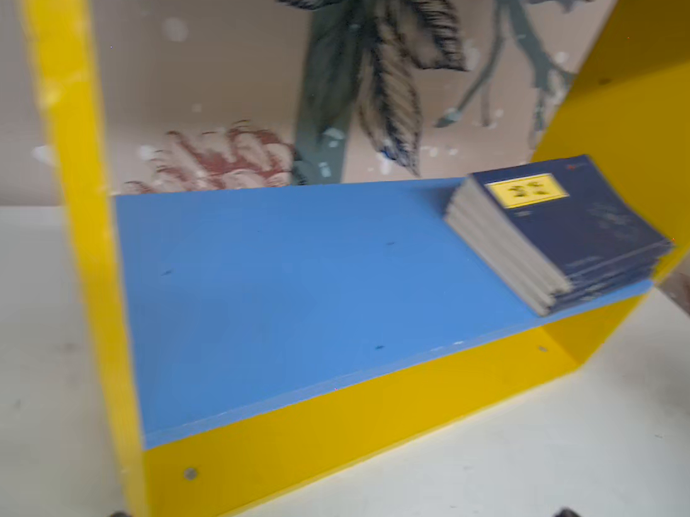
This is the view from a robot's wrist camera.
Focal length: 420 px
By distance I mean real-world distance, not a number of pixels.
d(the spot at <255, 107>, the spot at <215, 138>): 6.6 centimeters
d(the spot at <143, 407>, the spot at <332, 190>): 25.6 centimeters
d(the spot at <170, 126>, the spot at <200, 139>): 3.9 centimeters
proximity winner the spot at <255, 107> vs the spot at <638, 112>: the spot at <638, 112>
